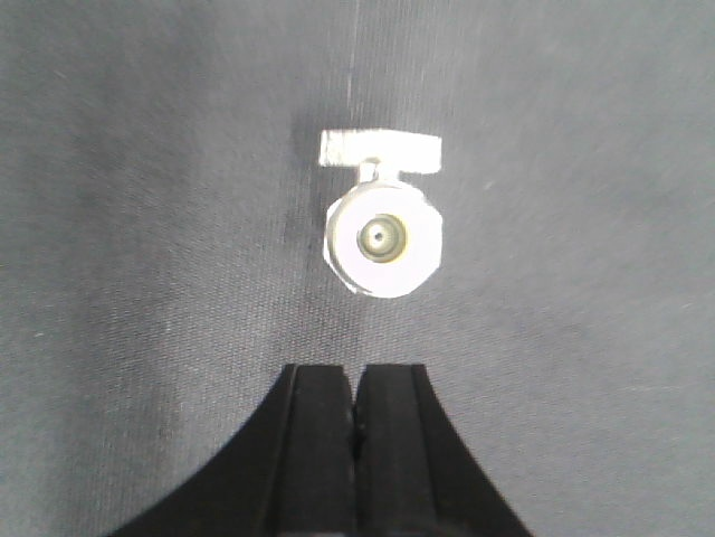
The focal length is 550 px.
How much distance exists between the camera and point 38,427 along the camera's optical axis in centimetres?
26.8

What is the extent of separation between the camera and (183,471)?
10.59 inches

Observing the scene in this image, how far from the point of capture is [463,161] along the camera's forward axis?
10.61 inches

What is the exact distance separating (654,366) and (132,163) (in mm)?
271

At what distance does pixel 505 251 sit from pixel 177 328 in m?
0.165

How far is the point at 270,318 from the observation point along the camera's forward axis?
270mm

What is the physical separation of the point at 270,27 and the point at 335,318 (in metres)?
0.142

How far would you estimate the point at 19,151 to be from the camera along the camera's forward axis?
259 millimetres

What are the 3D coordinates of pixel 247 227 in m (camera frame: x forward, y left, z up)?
(0.268, 0.047, 0.008)

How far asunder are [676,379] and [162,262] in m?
0.258

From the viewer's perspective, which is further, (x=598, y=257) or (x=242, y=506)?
(x=598, y=257)

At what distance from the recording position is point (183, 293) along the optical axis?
10.54 inches

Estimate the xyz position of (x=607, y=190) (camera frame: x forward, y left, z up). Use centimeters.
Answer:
(26.9, -12.7, 2.6)

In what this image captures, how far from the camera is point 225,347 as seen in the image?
269mm

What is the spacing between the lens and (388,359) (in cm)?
25.9

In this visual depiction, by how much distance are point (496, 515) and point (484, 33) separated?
9.56 inches

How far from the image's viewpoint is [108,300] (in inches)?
10.50

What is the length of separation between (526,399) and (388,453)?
0.217m

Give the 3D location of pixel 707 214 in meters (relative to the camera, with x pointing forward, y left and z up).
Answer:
(0.269, -0.175, 0.014)

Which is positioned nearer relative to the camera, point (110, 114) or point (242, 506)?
point (242, 506)

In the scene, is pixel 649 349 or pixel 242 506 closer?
pixel 242 506
